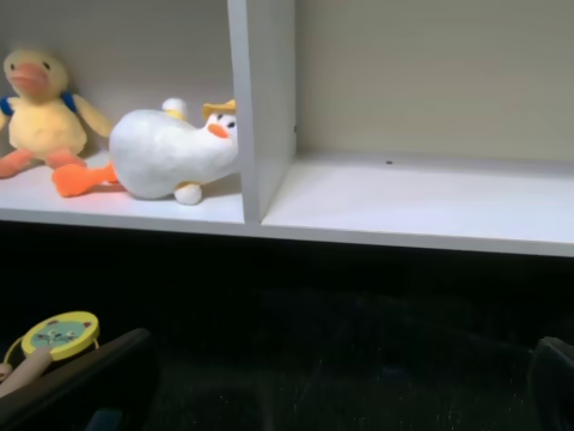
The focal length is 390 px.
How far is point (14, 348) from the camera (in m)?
0.310
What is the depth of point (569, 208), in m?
0.359
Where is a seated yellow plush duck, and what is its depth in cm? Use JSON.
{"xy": [42, 111], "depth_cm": 37.9}
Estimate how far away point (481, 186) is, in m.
0.404
